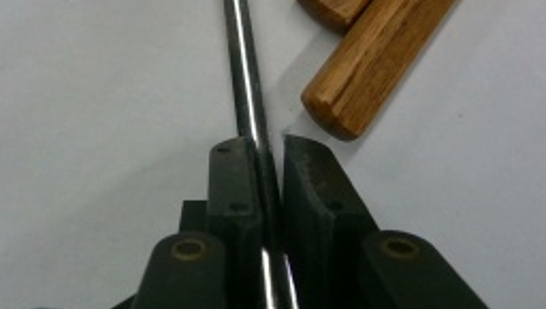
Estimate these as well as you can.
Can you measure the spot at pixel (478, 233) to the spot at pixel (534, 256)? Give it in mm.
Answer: 15mm
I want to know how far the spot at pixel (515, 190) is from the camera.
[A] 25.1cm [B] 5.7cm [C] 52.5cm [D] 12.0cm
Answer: D
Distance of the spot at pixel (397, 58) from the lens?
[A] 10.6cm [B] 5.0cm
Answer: A
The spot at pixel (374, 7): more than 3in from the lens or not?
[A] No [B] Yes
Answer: B
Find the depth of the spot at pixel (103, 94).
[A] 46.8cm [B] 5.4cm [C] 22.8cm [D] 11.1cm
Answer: D
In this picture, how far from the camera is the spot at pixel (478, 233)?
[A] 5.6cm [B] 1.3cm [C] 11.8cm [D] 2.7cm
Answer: C
